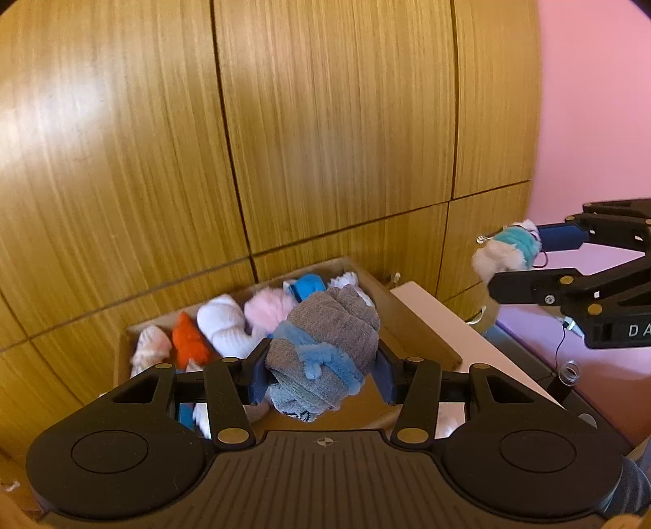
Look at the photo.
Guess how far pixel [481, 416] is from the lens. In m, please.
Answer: 0.062 meters
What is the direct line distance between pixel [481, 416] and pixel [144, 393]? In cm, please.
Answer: 9.6 centimeters
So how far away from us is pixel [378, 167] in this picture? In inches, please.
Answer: 14.4 inches
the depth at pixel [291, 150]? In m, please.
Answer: 0.306 meters
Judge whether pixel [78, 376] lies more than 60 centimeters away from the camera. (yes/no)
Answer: no
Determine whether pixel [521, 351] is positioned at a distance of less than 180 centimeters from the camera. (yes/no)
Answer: yes
